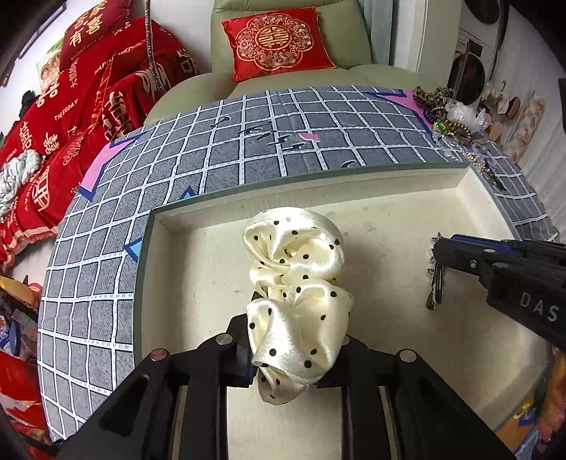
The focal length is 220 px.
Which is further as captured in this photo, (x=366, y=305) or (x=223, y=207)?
(x=223, y=207)

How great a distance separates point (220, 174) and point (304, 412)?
209 millimetres

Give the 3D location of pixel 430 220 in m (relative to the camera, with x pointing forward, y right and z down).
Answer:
(0.156, 0.123, -0.018)

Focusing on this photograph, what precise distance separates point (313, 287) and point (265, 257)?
0.025 metres

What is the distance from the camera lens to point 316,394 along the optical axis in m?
0.102

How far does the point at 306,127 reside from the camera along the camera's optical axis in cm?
23.4

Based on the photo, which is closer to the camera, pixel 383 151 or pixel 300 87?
pixel 383 151

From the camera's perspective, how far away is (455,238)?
4.96 inches

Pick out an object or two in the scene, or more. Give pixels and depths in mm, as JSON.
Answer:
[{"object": "shallow cream tray", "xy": [388, 226], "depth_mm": 155}, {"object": "grey cloth", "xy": [177, 169], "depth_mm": 214}]

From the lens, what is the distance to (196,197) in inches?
5.64

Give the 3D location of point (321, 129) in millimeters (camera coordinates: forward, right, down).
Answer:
(230, 42, -132)

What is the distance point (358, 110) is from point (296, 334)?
1.005ft

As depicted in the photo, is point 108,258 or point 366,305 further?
point 108,258

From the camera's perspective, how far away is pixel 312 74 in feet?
2.001

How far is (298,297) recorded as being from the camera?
0.079 meters

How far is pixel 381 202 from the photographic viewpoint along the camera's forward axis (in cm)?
16.7

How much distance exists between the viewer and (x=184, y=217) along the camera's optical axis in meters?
0.150

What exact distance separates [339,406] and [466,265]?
11.2 centimetres
